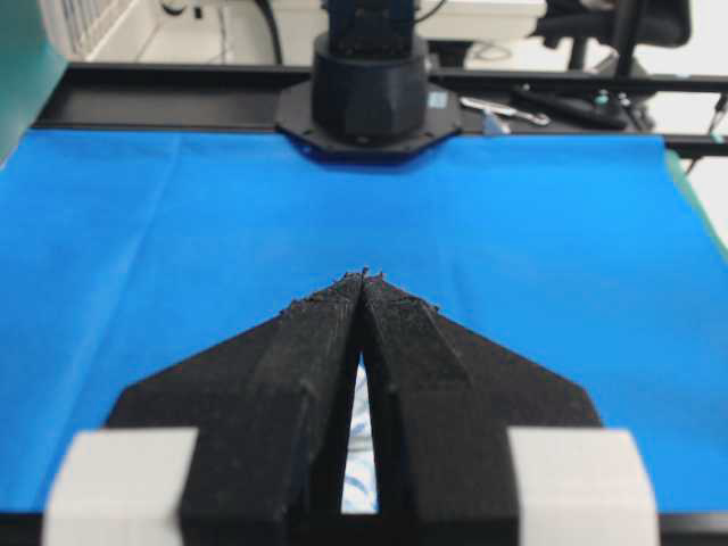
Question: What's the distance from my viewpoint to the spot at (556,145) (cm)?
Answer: Depth: 77.5 cm.

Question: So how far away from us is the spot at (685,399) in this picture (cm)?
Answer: The camera is 9.2 cm from the spot at (685,399).

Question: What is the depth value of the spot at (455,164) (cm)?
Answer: Looks like 75.2 cm.

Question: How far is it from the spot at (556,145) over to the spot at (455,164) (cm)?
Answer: ~11.7 cm

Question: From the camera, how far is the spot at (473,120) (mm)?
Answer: 843 mm from the camera.

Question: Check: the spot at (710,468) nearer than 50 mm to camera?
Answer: No.

